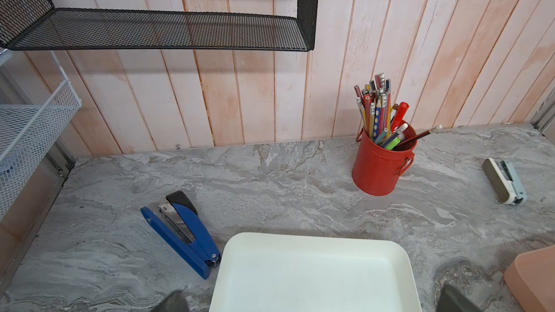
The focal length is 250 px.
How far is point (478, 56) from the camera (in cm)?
55.9
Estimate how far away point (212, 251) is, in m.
0.364
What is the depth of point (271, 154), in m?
0.538
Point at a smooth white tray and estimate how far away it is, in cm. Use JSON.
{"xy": [309, 267], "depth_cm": 38.2}
